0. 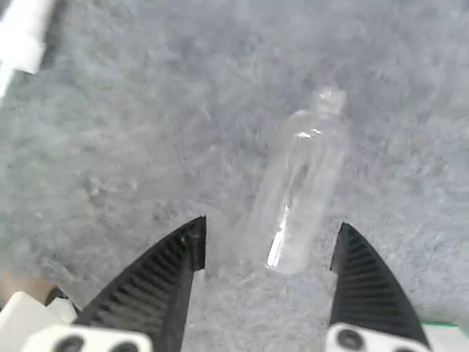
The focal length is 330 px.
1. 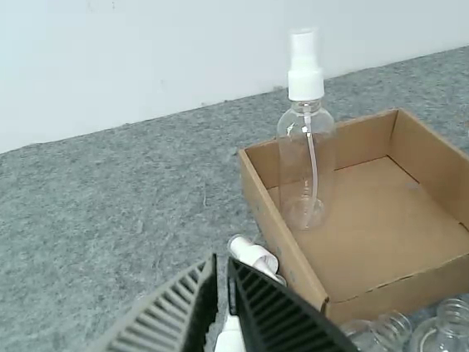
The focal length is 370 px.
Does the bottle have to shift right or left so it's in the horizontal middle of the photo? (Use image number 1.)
Left
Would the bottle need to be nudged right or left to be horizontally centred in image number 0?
Left
